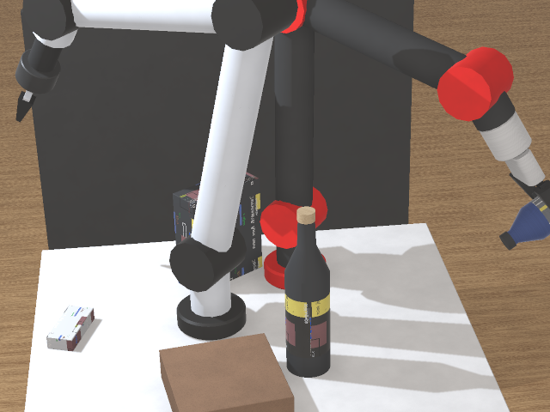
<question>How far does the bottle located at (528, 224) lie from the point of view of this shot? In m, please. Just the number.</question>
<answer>2.17</answer>
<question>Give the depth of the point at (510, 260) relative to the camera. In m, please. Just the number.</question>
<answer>3.88</answer>
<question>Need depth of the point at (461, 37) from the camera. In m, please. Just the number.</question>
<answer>5.58</answer>
